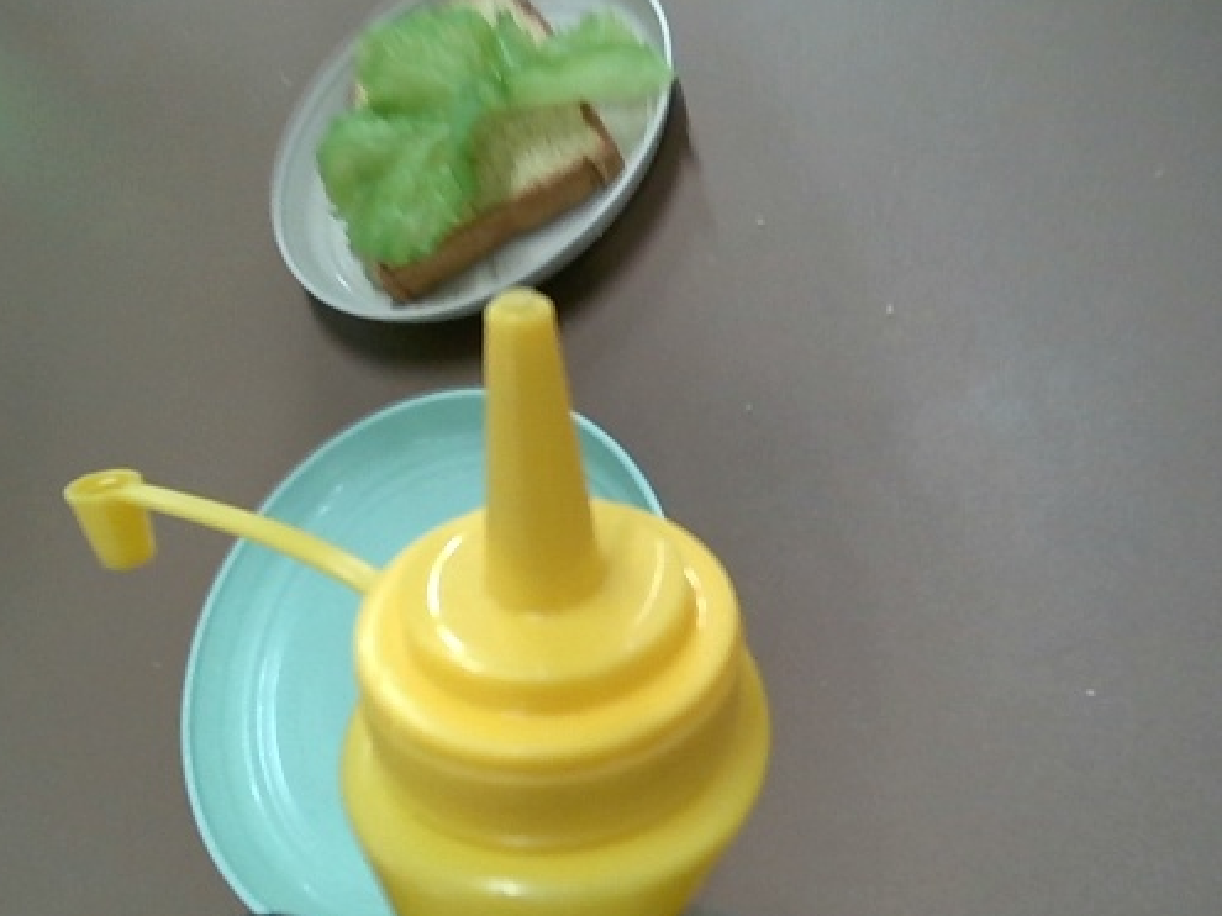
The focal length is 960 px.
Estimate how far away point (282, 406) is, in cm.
43.1
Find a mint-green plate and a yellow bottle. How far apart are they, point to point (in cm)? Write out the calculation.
Mint-green plate: pixel (267, 704), depth ≈ 36.1 cm
Yellow bottle: pixel (556, 754), depth ≈ 8.4 cm
Offset across the image ≈ 14.9 cm
Depth offset = 36.1 - 8.4 = 27.7 cm
Distance = sqrt(offset across the image^2 + depth offset^2) = sqrt(14.9^2 + 27.7^2) = 31.5 cm
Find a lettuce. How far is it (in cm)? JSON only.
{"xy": [448, 67], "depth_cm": 41.4}
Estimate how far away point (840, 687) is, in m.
0.299
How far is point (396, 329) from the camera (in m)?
0.424
